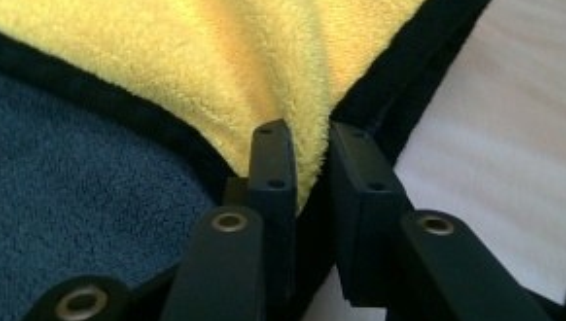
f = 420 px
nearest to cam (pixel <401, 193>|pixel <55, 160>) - pixel <401, 193>
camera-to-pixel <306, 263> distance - 92 mm
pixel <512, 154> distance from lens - 126 mm
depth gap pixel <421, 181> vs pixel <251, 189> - 44 mm
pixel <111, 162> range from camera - 99 mm
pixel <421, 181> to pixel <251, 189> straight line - 63 mm
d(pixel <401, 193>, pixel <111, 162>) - 66 mm
